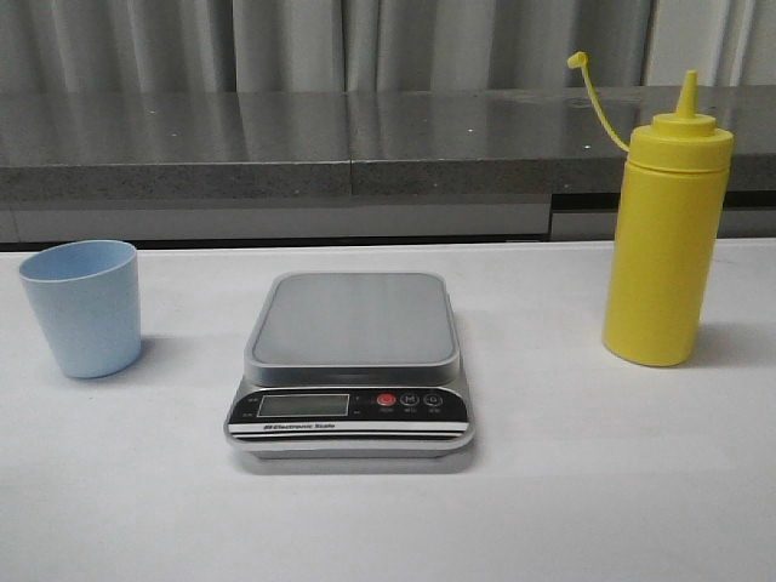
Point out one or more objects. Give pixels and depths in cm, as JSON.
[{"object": "yellow squeeze bottle", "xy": [669, 206], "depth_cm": 38.9}, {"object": "grey stone counter ledge", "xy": [452, 142], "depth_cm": 129.1}, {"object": "silver digital kitchen scale", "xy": [351, 375], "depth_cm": 38.6}, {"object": "grey curtain", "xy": [49, 47], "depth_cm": 125.7}]
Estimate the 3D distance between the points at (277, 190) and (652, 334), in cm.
39.3
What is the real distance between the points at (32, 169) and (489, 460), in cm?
56.1
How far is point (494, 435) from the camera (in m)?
0.37
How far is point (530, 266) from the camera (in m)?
0.60
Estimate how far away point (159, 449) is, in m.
0.36
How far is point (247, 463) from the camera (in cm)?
34.7
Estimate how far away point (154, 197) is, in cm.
64.0
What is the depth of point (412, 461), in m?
0.35
